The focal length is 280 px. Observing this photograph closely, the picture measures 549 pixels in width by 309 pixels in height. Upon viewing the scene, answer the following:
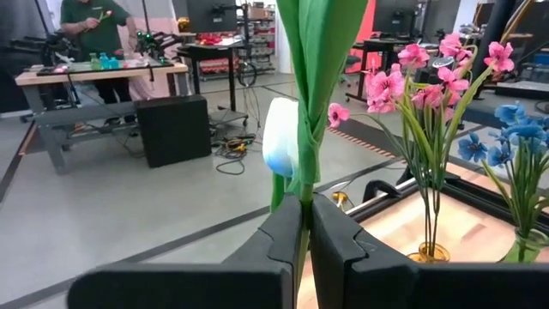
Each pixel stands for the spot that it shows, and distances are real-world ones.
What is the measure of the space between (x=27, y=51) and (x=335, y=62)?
13.224 ft

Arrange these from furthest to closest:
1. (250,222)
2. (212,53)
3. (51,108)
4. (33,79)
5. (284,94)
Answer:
(284,94) > (212,53) > (51,108) > (33,79) > (250,222)

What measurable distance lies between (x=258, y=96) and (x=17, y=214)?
344.1 cm

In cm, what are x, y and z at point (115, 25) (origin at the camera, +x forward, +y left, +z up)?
(267.4, 157.2, 128.1)

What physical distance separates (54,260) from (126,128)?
164.1cm

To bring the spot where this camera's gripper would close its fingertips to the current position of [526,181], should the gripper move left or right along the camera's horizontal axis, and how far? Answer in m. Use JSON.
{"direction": "right", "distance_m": 0.294}

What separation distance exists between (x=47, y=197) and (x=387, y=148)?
3.233 metres

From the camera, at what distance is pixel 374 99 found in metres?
0.285

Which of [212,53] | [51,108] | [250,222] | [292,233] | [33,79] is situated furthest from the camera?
[212,53]

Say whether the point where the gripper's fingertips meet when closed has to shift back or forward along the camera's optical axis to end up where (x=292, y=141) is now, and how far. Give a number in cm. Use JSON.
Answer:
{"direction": "forward", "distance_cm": 3.5}

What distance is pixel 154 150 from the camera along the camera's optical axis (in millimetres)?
2617

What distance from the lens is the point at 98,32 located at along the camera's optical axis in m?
2.621

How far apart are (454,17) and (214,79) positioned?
13.666 ft

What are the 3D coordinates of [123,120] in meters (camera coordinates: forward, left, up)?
(3.049, 1.690, 0.403)

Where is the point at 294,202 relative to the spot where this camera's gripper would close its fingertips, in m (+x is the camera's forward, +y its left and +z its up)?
(-0.014, 0.004, 0.003)

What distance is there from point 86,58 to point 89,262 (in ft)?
6.673

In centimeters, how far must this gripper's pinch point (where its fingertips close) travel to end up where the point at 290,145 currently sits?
4.4

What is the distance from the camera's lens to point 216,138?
3.225 m

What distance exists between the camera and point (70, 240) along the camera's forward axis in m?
1.783

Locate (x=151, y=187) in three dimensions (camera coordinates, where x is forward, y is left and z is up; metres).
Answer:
(2.354, 1.068, -0.258)

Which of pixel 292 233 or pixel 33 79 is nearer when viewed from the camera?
pixel 292 233

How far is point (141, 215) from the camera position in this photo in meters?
2.007

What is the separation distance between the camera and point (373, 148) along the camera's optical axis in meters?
3.111

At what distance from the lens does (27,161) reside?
2803 mm

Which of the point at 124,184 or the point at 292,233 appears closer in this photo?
the point at 292,233

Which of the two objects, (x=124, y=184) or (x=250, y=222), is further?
(x=124, y=184)

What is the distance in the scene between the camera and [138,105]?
8.128 feet
